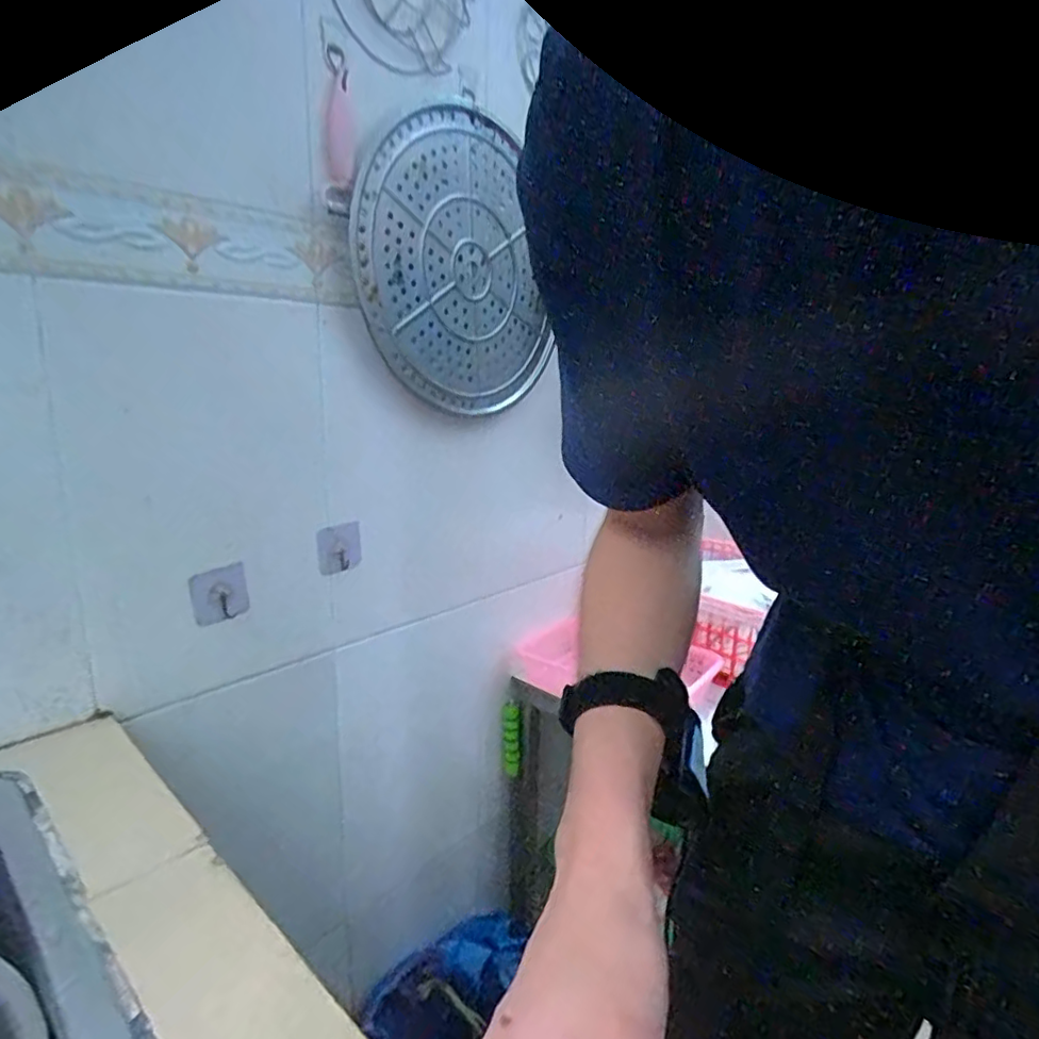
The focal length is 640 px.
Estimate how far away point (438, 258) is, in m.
0.80
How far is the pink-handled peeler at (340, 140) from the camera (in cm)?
67.1
